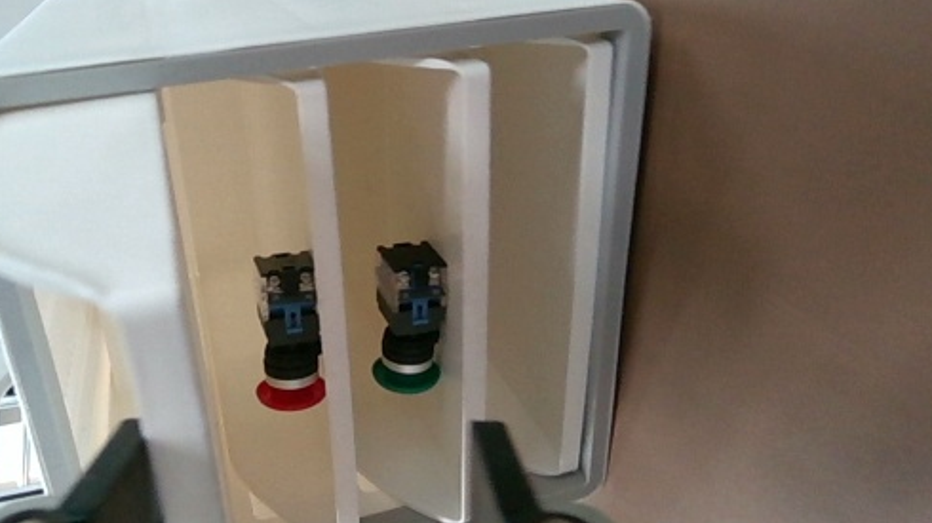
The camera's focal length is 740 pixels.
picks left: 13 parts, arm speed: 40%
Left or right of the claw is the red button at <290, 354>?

Going by the photo, left.

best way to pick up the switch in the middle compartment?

Grip it by the sides of its dark rectangular body, keeping the fingers clear of the thin dividers and not pressing on the cap.

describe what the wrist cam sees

A white divided bin with a grey rim sits on a brown surface, with two push-button switches in separate compartments and dark gripper fingers at the bottom edge.

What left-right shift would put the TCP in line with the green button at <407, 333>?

Approximately 0.037m to the right.

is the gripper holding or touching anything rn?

No, nothing is between the gripper fingers and they don't appear to be gripping anything.

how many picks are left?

13 parts

